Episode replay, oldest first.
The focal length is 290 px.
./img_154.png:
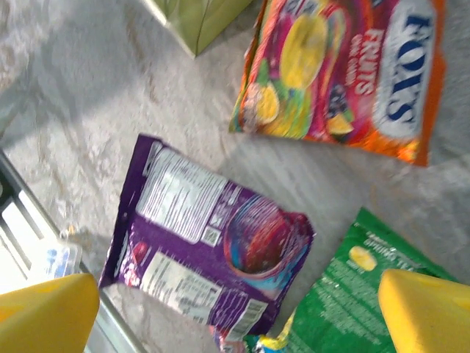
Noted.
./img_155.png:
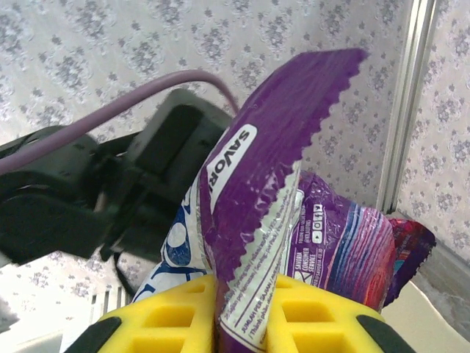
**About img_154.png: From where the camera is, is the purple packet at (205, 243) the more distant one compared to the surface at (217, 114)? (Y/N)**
N

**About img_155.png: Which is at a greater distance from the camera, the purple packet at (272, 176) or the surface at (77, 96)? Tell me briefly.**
I think the surface at (77, 96).

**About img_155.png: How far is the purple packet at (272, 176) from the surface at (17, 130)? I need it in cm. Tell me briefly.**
~54.3 cm

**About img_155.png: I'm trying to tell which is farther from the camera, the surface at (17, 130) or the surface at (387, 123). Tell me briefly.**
The surface at (387, 123).

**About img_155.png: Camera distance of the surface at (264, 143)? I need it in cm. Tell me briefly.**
I'd estimate 6.5 cm.

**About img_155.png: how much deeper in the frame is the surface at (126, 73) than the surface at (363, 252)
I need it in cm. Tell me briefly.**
35.5 cm, approximately.

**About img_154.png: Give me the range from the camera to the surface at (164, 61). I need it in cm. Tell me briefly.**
28.9 cm from the camera.

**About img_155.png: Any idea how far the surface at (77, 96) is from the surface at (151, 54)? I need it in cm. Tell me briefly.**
Around 13.7 cm.

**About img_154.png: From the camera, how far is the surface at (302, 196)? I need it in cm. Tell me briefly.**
23.9 cm, roughly.

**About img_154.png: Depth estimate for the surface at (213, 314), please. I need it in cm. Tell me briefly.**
It's roughly 20.4 cm from the lens.

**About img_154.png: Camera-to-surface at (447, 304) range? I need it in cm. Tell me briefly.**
The surface at (447, 304) sits about 6.7 cm away.

